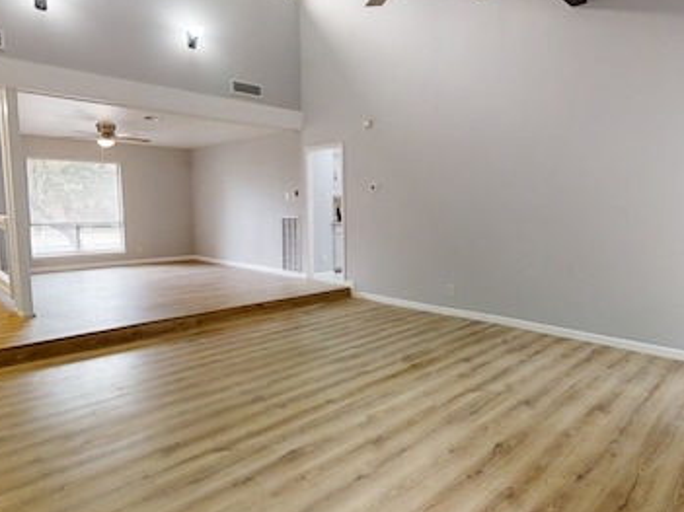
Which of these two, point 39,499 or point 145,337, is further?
point 145,337

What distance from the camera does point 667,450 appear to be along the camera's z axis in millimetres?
2523

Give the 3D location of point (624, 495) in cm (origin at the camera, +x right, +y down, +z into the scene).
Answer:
(132, 111, 216)

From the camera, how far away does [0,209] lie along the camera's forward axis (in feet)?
24.4

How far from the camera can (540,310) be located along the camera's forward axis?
4773 mm

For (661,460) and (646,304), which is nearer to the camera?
(661,460)

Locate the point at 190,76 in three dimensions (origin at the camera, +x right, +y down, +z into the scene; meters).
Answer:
(-1.77, -2.13, 5.82)

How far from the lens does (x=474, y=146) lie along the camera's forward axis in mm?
5101

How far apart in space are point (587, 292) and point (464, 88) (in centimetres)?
250

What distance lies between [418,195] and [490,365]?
2.44m

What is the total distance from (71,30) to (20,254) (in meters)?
2.26

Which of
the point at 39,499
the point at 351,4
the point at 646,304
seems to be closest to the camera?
the point at 39,499

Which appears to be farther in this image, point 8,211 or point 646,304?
point 8,211

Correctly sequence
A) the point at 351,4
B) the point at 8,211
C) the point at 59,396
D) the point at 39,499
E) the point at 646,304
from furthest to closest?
the point at 351,4 → the point at 8,211 → the point at 646,304 → the point at 59,396 → the point at 39,499

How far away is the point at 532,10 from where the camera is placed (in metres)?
4.49

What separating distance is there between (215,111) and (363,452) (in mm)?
4808

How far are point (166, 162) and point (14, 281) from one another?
4959 mm

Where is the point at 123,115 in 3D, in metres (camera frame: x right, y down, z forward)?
(-2.75, -1.80, 6.35)

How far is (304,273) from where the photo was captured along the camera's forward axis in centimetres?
746

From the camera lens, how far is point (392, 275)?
612cm

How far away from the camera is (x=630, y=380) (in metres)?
3.51

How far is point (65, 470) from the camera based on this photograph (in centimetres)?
251

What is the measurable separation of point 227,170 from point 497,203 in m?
5.51
